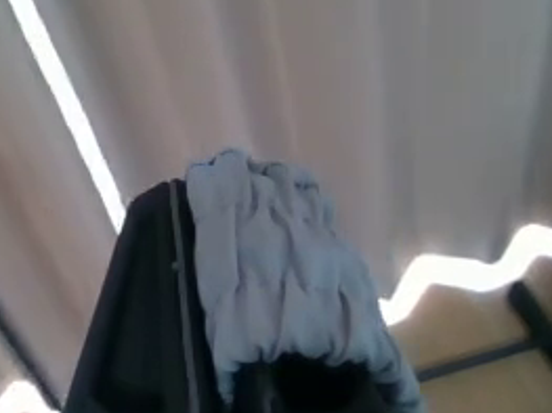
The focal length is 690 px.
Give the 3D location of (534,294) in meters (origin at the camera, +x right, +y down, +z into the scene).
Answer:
(0.419, 0.148, 1.226)

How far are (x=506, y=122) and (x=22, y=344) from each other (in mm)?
721

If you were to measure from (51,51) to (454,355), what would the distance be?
828 mm

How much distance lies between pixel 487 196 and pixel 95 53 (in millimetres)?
652

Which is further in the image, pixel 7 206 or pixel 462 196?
pixel 462 196

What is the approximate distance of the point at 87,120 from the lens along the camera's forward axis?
80.3 cm

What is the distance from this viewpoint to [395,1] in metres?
0.847

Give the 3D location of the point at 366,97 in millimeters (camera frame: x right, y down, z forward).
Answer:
(108, -139, 908)

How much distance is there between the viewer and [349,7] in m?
0.820

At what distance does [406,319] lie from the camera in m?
1.248

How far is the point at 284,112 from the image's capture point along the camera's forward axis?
91.8 centimetres

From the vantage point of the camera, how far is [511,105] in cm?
100.4

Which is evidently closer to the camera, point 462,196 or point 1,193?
point 1,193

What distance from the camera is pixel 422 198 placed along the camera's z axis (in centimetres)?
110.2

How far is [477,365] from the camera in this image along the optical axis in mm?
1176

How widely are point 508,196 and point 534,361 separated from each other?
27.5cm

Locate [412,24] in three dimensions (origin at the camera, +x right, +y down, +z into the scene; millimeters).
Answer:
(160, -223, 886)

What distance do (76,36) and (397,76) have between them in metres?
0.412

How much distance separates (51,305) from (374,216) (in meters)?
0.516

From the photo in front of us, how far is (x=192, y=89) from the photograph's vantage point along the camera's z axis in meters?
0.839
